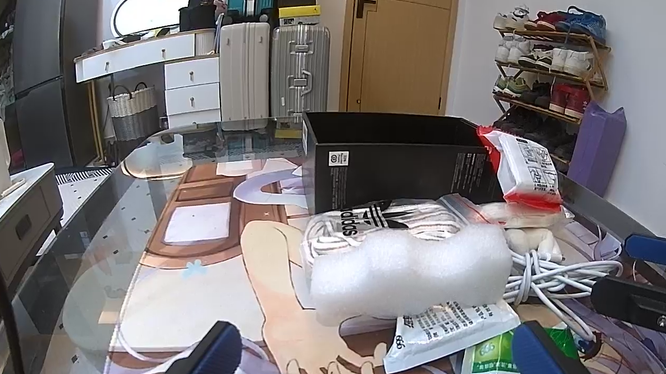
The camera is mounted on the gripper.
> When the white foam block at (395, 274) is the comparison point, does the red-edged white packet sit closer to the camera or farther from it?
farther
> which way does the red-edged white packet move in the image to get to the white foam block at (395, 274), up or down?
down
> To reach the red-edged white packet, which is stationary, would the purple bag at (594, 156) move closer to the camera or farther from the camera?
closer
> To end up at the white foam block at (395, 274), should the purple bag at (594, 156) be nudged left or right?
left
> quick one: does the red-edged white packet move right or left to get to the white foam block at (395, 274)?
left
